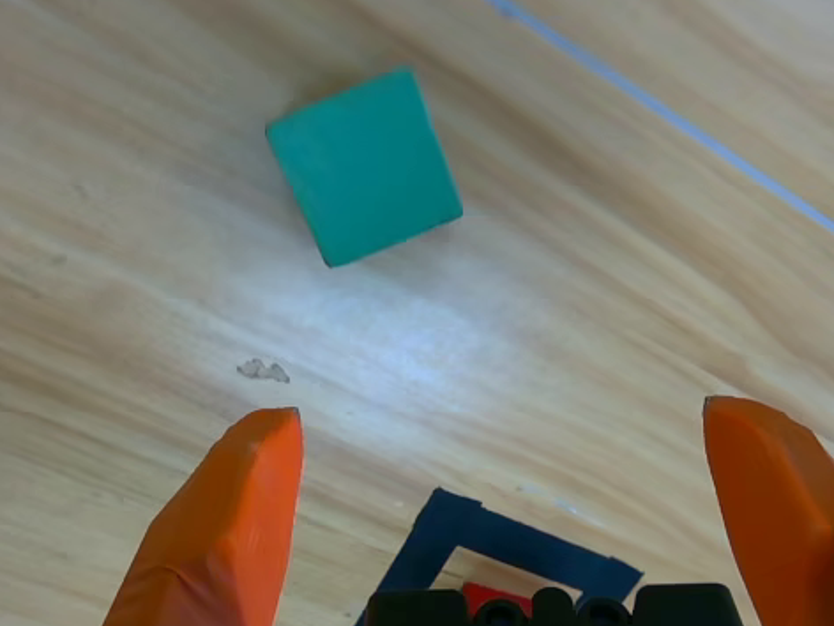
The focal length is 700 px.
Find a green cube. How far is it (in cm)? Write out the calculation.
Pixel: (364, 163)
Opposite edges: (335, 94), (397, 242)
Size in pixels = sqrt((397 - 335)**2 + (242 - 94)**2) = 160 px
True size ~ 4.0 cm
Depth = focal length * true size / size in pixels = 700 * 4.0 / 160 = 17.5 cm
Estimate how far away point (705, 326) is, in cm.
25.6
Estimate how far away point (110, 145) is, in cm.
20.5
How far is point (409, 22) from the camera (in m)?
0.203
